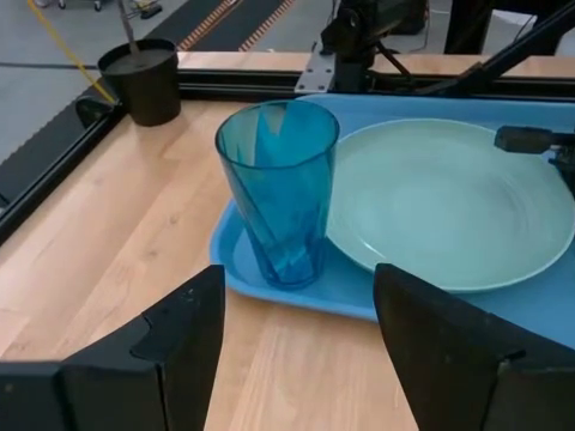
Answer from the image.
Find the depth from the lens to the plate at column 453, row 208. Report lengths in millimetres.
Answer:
406 millimetres
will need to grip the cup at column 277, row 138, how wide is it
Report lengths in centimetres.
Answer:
8.0 centimetres
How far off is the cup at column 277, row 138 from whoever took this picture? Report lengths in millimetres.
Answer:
321 millimetres
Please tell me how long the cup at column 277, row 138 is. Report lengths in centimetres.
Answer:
15.3 centimetres
